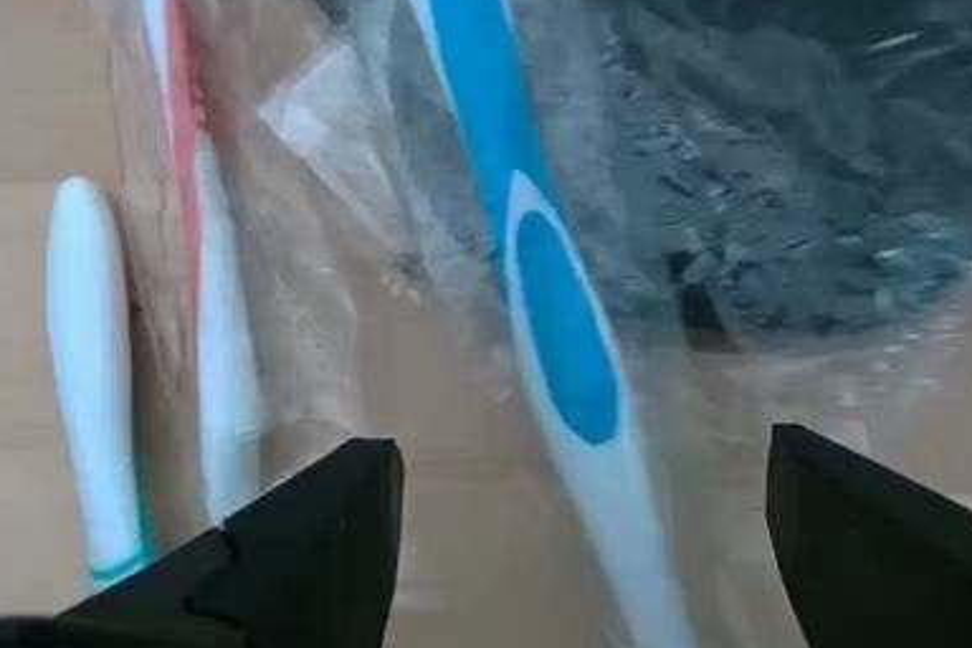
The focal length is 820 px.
range to the wrapped dark grey disc @ column 828, row 99 from gripper tips ... 0.067 m
